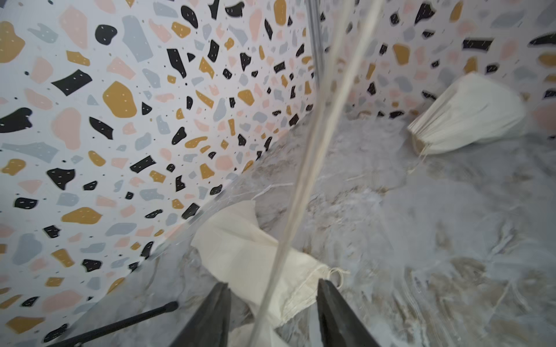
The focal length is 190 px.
[request] Estimate how much forward motion is left before the fingertips come level with the pale drawstring located at <333, 270>.
[reply] 208 mm
[request] How far is the pale drawstring located at <333, 270> displaced sideways from the gripper fingers?
[reply] right by 117 mm
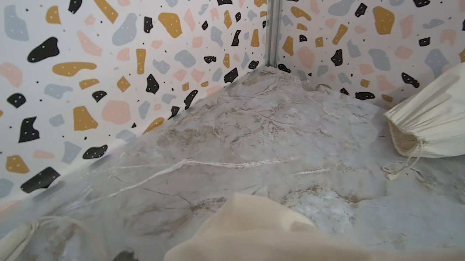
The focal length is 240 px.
[request] Estimate how much forward motion is left before the fingertips come level with the drawstring located at <390, 173>.
[reply] 265 mm
[request] How far is the drawstring located at <390, 173> displaced sideways from the gripper fingers?
[reply] right by 283 mm
